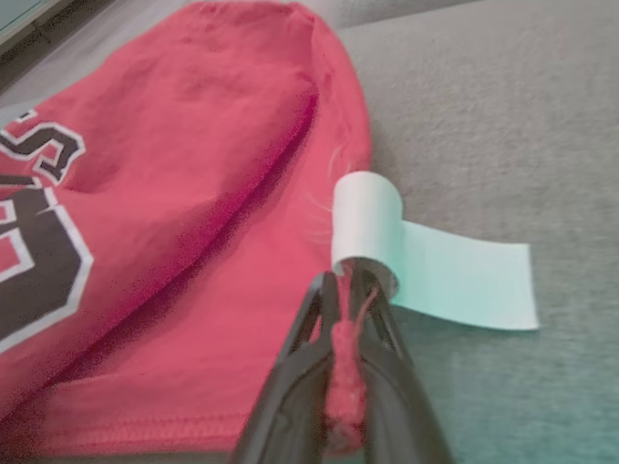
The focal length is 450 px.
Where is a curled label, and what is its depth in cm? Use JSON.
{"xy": [429, 259], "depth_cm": 11.7}
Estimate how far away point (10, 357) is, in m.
0.109
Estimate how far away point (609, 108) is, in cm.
14.3
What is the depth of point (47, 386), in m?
0.116
